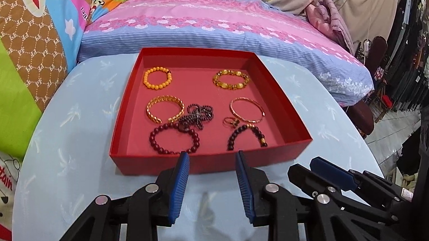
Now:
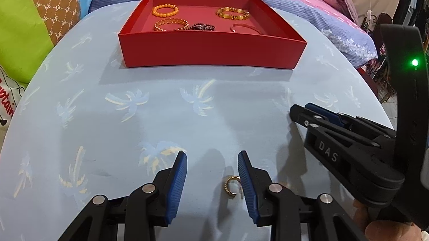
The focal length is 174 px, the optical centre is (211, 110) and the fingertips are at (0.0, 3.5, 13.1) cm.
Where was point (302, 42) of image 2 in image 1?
[307, 141]
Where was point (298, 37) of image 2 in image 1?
[303, 133]
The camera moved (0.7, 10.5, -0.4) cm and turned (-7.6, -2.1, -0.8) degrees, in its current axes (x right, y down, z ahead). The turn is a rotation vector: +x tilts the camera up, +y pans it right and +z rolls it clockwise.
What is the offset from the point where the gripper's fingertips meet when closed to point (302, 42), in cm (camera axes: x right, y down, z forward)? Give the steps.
Same point in image 1: (307, 141)
Lens distortion: too large to triangulate
Depth ≈ 19.6 cm
Right of the camera ≈ 12.1 cm
Down from the camera ≈ -9.0 cm
From the fingertips = (right, down, depth) - fingertips = (12.1, -9.0, 19.6) - (0.0, 3.5, 13.1) = (12.1, -12.5, 6.5) cm
Between the fingers? no
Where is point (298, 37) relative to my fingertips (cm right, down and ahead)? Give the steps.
Same point in image 1: (303, 133)
Lens distortion: too large to triangulate
Depth ≈ 21.4 cm
Right of the camera ≈ 12.6 cm
Down from the camera ≈ -10.5 cm
From the fingertips = (right, down, depth) - fingertips = (12.6, -10.5, 21.4) - (0.0, 3.5, 13.1) = (12.6, -14.0, 8.3) cm
Between the fingers? no
